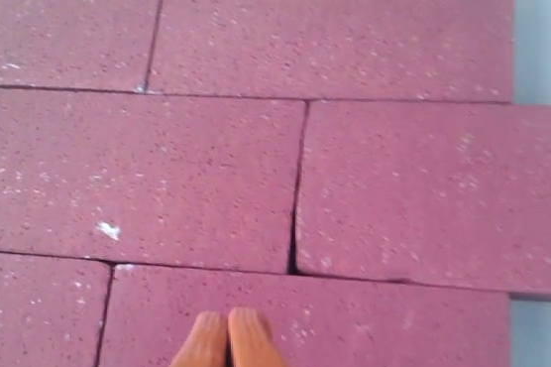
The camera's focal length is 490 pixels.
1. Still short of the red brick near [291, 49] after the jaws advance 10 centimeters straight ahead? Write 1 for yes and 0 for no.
1
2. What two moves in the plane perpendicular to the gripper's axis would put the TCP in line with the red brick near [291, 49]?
4.3 centimeters to the right / 6.3 centimeters up
